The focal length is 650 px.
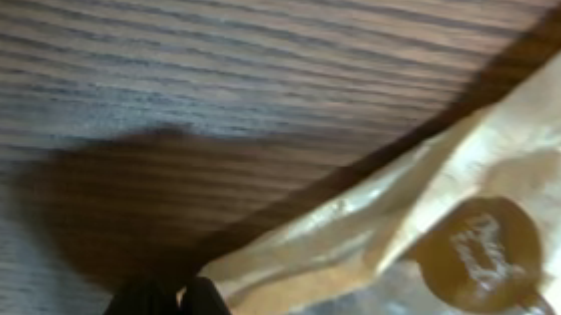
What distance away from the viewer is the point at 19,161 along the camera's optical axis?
14.1 centimetres

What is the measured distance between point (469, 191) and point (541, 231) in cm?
2.1

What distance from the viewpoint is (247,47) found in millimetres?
136

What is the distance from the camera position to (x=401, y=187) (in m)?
0.154

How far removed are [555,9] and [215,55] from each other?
7.1cm

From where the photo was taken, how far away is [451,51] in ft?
0.475

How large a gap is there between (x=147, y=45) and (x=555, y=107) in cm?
9.0

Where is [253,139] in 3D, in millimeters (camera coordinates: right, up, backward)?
(-6, 4, -148)

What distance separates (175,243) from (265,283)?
0.083 ft

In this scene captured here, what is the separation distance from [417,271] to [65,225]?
0.081 metres

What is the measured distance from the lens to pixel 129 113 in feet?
0.456

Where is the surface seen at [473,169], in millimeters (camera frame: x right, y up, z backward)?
(41, -2, -152)

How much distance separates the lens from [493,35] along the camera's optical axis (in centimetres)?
14.4

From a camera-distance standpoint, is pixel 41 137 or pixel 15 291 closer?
pixel 41 137

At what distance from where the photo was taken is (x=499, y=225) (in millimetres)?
154

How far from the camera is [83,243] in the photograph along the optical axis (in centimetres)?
15.6

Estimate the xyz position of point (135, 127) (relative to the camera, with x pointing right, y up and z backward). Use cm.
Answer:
(-3.2, 0.6, -14.1)

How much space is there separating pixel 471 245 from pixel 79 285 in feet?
0.304

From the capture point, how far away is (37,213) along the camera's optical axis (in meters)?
0.149

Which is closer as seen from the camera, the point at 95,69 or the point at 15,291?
the point at 95,69

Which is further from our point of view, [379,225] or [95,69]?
[379,225]
